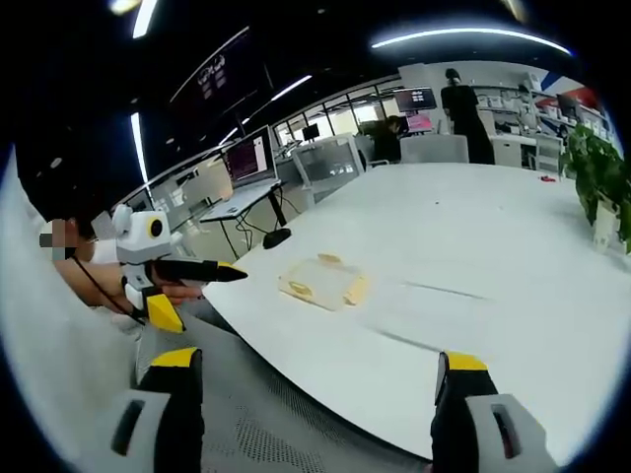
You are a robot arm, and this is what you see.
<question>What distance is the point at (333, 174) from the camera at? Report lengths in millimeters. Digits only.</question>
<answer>1456</answer>
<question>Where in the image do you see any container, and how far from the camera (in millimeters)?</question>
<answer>(320, 283), 412mm</answer>
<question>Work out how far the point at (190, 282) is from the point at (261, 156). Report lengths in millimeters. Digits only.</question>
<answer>700</answer>
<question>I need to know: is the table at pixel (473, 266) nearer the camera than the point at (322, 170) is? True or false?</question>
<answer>true</answer>
